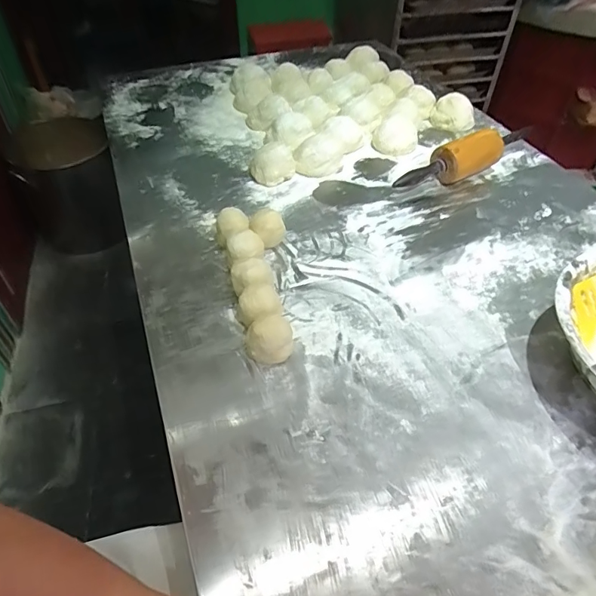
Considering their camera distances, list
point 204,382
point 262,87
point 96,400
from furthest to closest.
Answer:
point 96,400 → point 262,87 → point 204,382

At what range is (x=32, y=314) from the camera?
159.5 cm

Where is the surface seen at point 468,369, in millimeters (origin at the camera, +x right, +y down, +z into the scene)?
(205, 86, 547)

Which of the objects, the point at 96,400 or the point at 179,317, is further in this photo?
the point at 96,400

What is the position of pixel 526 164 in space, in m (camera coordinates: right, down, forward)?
(0.439, -0.257, 0.869)

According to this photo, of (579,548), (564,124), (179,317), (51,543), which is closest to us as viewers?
(51,543)

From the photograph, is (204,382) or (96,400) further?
(96,400)

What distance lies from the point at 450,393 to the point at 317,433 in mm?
162

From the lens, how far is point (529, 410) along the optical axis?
0.509 meters

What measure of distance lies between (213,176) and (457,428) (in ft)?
1.964

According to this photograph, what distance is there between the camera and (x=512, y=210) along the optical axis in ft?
2.536

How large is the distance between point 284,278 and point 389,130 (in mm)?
448

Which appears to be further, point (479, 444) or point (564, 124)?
point (564, 124)

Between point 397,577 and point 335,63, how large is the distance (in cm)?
108.5

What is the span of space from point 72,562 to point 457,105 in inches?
39.62

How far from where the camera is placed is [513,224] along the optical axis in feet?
2.442

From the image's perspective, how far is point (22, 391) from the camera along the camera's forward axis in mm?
1394

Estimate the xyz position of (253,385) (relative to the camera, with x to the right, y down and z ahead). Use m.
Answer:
(-0.052, 0.102, 0.527)

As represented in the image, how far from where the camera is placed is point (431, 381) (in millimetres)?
534

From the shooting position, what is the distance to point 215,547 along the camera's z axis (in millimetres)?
411

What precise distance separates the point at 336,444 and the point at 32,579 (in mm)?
284

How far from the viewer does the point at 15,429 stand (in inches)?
54.25

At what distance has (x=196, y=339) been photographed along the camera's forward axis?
577mm
